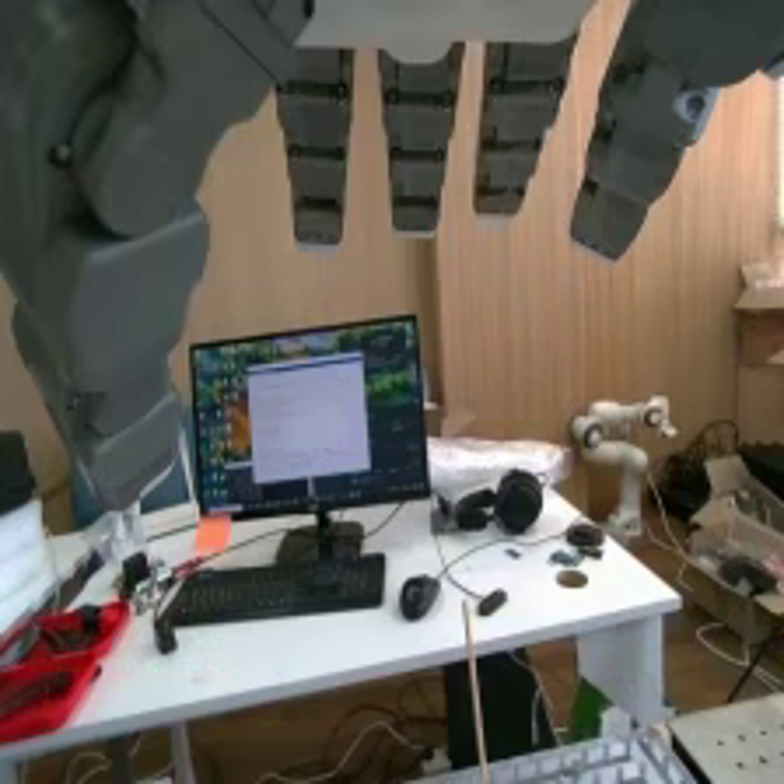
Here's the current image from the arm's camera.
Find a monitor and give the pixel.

(313, 421)

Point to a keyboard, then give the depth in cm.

(278, 589), 97 centimetres

